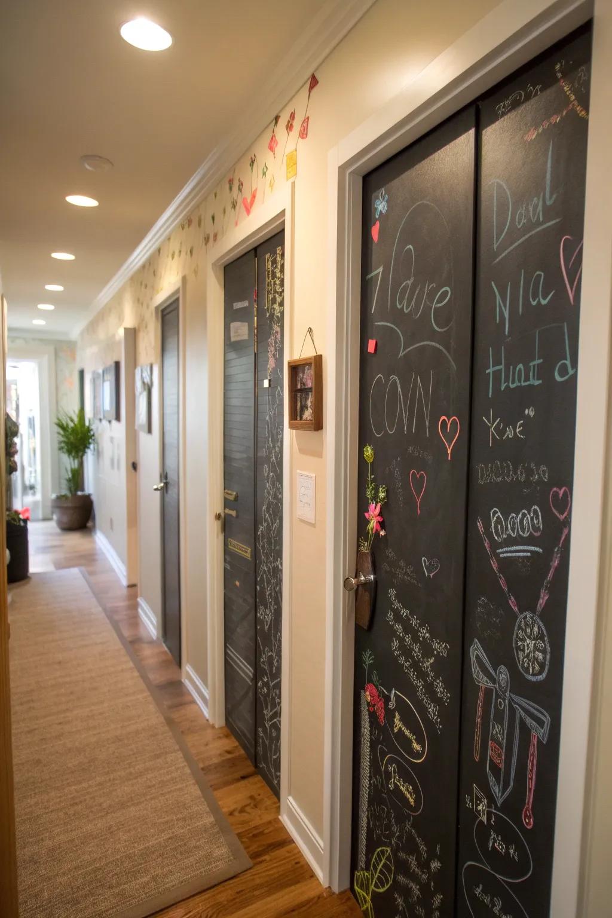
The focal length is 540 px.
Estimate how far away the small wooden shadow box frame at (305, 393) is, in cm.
160.4
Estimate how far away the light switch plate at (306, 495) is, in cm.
167.7
